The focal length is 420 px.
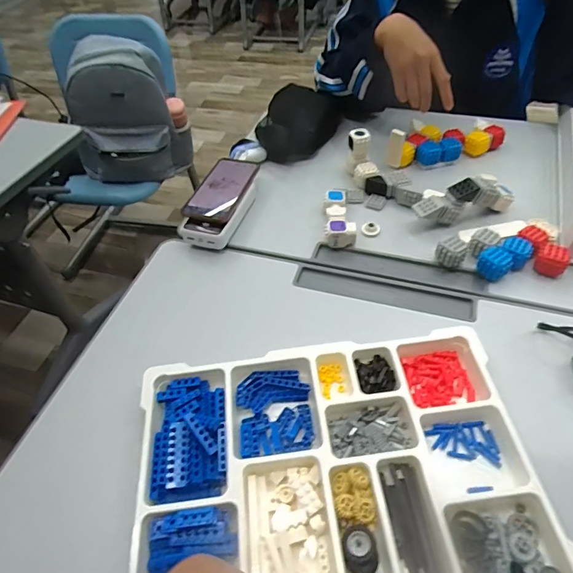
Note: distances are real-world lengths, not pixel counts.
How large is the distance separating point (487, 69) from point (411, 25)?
0.288 m

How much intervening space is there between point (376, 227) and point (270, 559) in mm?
447

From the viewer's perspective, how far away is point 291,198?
2.320ft

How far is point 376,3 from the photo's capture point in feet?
2.603

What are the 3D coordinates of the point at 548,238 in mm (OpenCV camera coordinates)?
(353, -64, 561)

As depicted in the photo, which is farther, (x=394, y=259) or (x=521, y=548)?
(x=394, y=259)

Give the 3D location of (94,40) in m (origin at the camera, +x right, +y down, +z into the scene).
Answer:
(-0.465, -0.597, 1.010)

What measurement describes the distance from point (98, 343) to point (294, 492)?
0.307 meters

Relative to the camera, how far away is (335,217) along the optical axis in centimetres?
61.9

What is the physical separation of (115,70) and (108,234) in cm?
74.1

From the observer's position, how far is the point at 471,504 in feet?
1.240

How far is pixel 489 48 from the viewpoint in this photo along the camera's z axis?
808 millimetres

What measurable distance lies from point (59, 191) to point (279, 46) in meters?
1.945

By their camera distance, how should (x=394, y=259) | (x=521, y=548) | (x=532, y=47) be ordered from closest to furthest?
1. (x=521, y=548)
2. (x=394, y=259)
3. (x=532, y=47)

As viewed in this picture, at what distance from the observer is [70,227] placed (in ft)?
5.302

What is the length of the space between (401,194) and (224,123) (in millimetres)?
1575

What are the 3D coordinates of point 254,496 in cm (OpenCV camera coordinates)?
(-3.1, 20.1, 39.8)

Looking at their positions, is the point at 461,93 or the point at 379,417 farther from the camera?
the point at 461,93

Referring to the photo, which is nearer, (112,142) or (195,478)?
(195,478)

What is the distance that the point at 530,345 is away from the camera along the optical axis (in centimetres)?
49.5

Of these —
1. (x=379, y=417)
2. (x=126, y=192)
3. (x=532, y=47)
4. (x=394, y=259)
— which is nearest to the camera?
(x=379, y=417)

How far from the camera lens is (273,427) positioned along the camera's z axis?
0.445 m

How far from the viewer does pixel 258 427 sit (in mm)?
445
